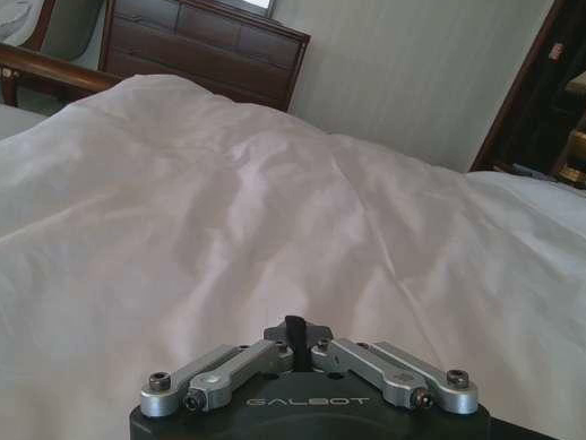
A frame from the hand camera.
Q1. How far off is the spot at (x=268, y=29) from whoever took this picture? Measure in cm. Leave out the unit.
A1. 258.8

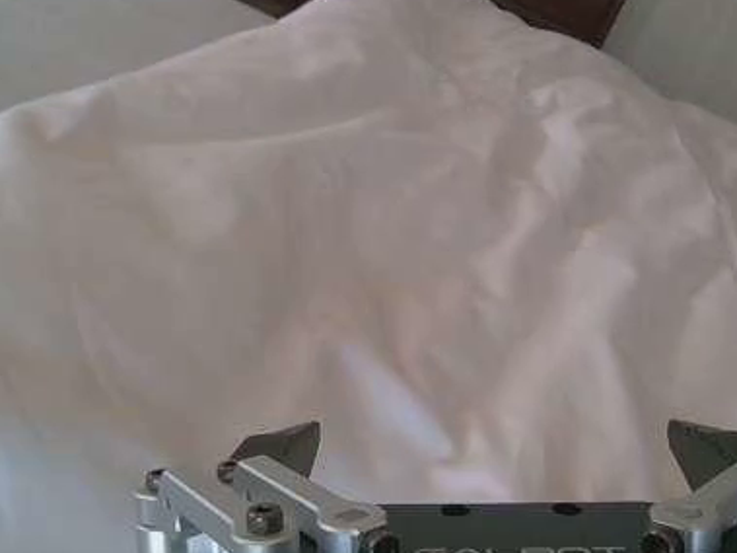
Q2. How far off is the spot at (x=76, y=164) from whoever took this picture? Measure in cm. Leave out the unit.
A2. 33.8

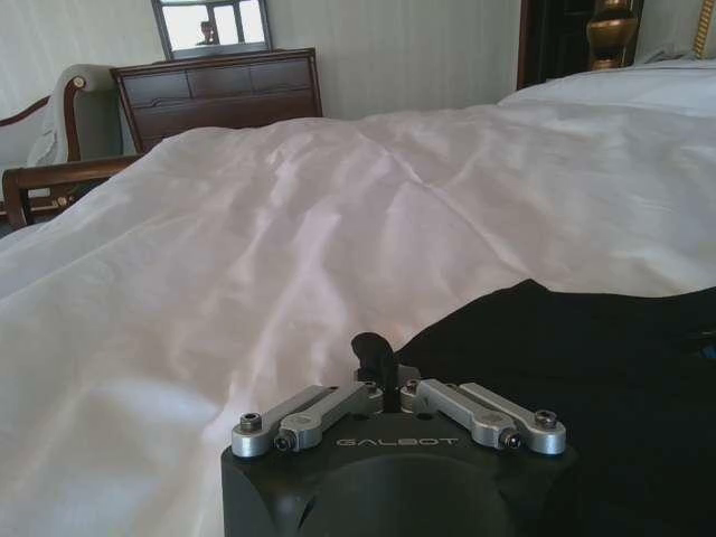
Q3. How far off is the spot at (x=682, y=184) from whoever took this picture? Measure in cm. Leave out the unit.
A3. 47.4

